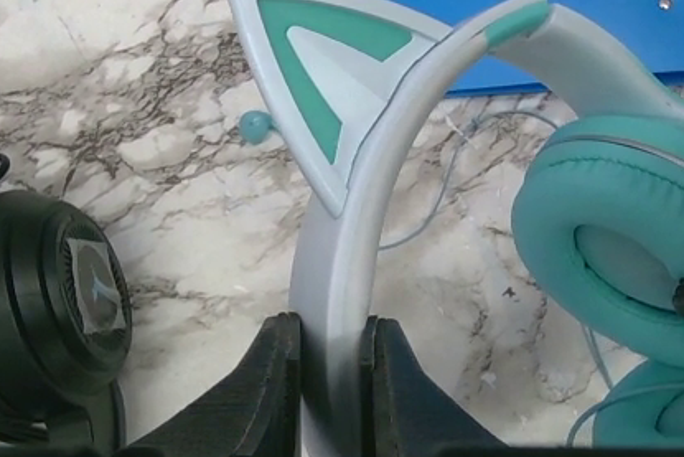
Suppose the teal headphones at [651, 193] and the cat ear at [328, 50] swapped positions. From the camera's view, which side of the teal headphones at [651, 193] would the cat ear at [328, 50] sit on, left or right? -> Right
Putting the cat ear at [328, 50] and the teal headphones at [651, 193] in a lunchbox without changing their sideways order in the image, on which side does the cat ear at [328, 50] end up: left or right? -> Left
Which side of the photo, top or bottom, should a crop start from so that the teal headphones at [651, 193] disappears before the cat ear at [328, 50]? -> Bottom
